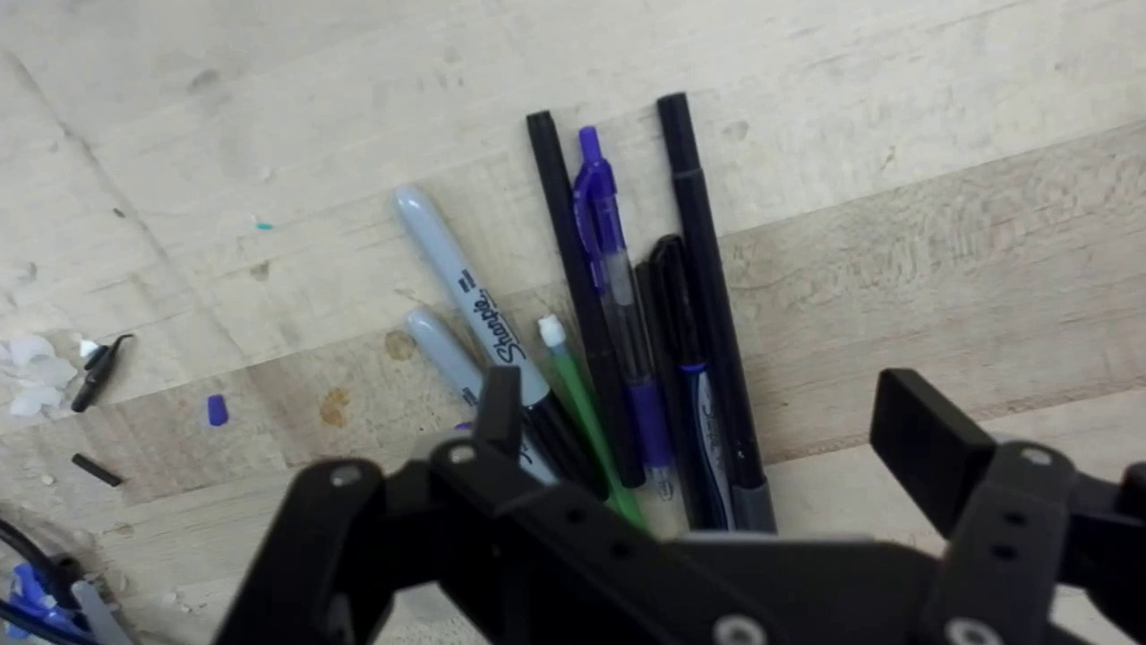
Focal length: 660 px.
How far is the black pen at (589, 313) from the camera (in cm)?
23.1
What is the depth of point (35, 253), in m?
0.238
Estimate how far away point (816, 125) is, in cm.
20.0
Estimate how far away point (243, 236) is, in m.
0.229
